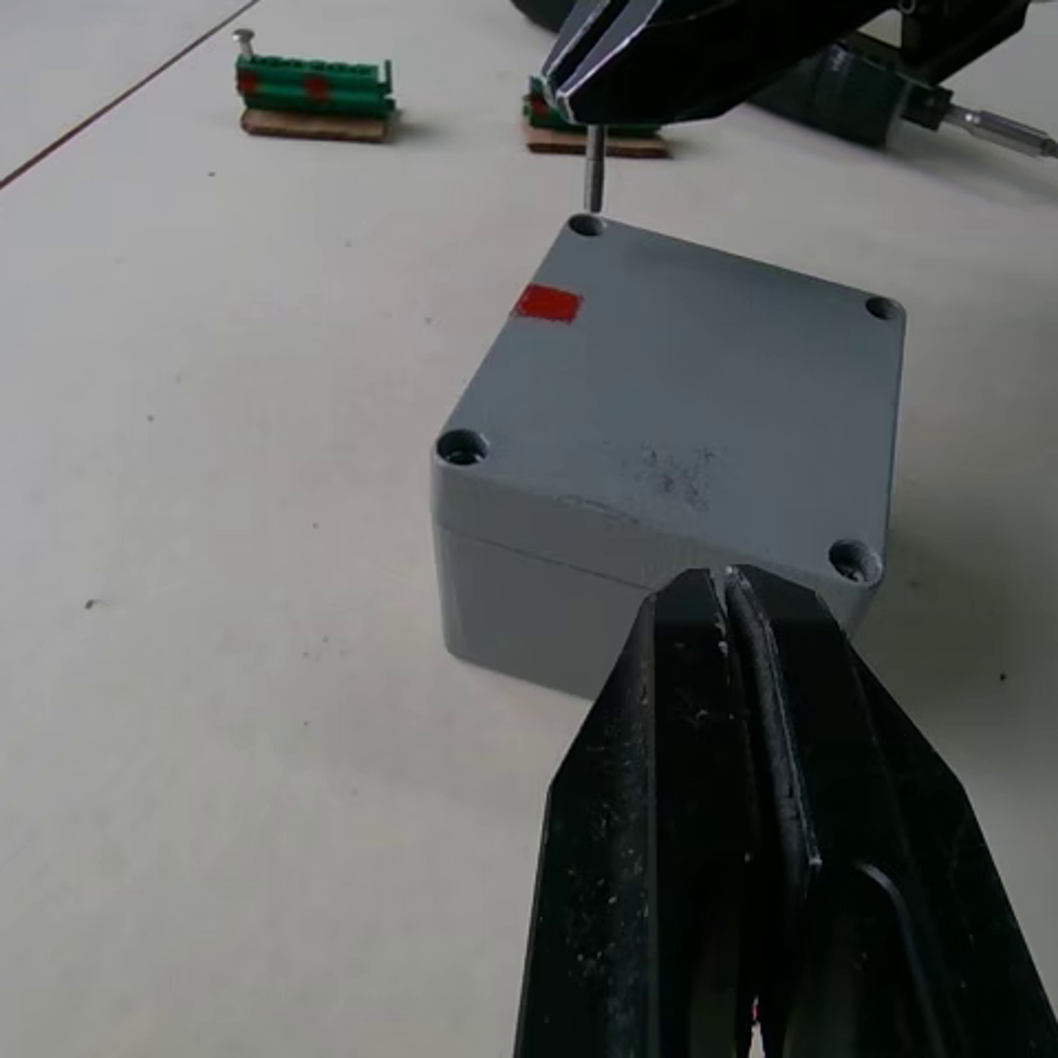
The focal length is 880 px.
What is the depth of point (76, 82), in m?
0.28
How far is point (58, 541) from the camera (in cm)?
17.6
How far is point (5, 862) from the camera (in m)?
0.14
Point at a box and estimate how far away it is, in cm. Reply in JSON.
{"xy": [662, 472], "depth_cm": 13.5}
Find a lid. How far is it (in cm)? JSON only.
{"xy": [706, 375], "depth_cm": 15.1}
